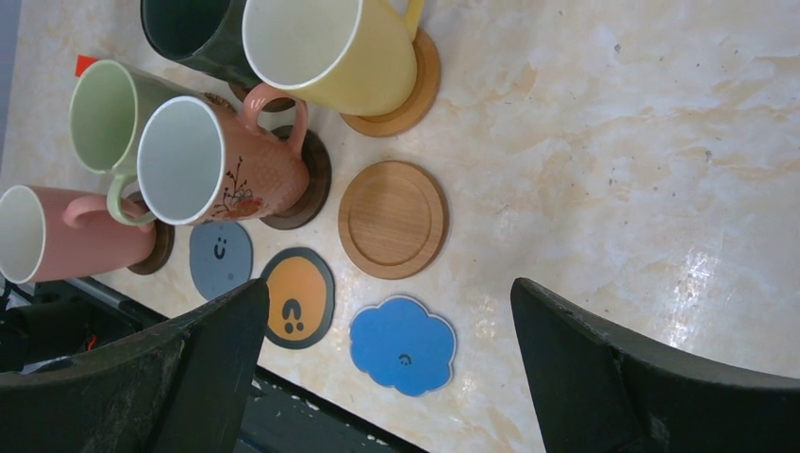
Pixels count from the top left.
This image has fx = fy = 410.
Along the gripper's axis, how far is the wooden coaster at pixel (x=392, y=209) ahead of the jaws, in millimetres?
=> About 131 mm along the axis.
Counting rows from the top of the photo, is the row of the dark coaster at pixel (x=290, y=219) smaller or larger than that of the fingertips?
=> The row number is smaller for the dark coaster at pixel (x=290, y=219).
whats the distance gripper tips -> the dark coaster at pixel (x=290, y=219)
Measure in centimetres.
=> The gap is 22.2 cm.
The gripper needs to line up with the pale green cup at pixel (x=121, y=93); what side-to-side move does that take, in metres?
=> About 0.234 m to the left.
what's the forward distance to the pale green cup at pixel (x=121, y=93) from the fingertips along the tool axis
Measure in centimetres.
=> Approximately 23.1 cm.
